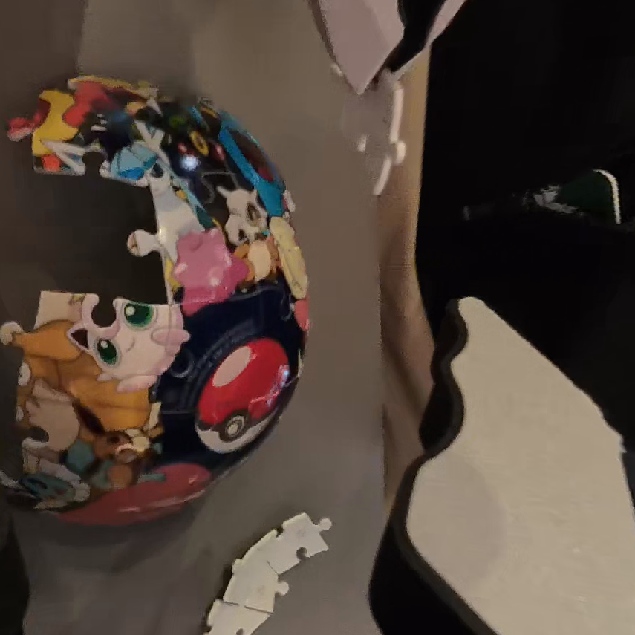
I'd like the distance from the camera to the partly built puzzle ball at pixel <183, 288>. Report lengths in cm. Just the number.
13.3
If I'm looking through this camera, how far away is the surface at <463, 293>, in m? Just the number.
0.336
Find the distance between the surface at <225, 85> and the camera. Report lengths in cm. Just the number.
20.0
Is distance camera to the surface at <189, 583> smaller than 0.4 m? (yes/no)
Yes.
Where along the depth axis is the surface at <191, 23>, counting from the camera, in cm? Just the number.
18.4
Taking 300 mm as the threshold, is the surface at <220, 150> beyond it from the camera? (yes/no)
No.
